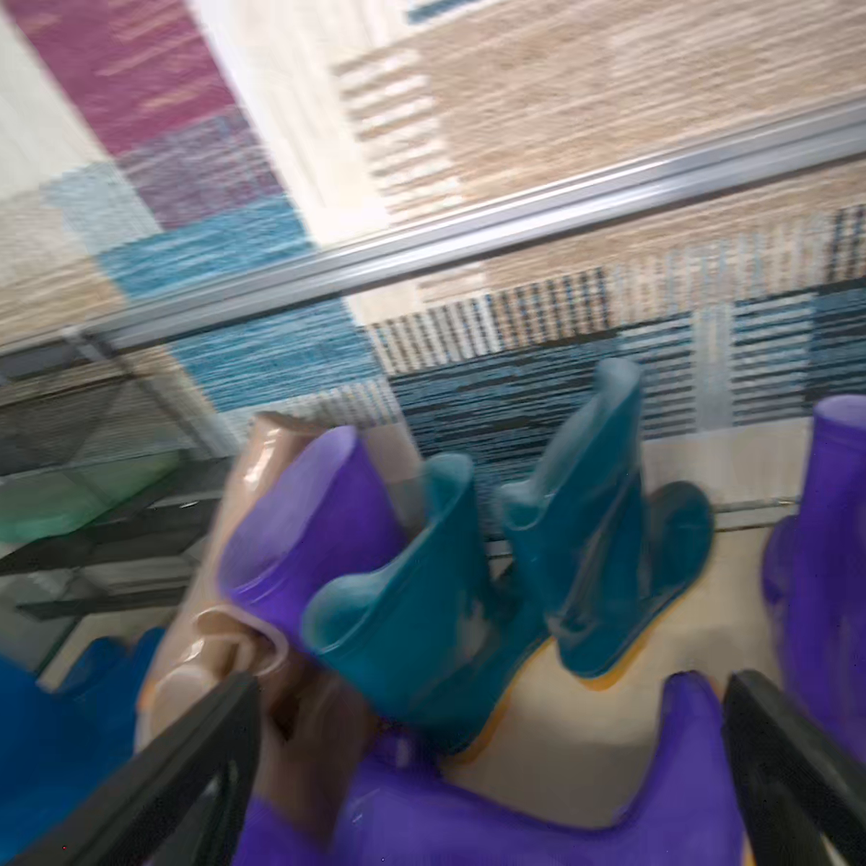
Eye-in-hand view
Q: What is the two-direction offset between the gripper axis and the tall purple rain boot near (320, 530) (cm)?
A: left by 13.9cm, down by 15.2cm
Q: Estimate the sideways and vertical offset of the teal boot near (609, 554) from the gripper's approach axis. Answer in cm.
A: right by 9.6cm, down by 18.4cm
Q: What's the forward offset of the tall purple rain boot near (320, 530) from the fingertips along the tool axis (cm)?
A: about 24.8cm
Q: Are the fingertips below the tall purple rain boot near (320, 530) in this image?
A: yes
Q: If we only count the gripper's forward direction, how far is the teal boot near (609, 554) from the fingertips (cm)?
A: about 26.2cm
